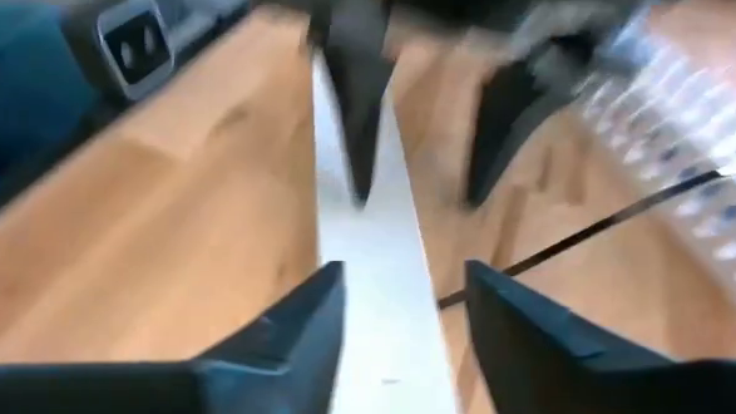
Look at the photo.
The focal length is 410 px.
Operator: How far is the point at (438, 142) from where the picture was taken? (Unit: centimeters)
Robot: about 25.6 cm
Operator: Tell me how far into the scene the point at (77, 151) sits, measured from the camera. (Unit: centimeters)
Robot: about 22.6 cm
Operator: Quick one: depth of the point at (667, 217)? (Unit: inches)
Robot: about 9.3 in
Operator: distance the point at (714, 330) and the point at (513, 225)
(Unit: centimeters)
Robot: about 10.5 cm
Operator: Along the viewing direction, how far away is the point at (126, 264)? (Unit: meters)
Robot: about 0.188 m
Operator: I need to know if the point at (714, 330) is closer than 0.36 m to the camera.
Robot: yes
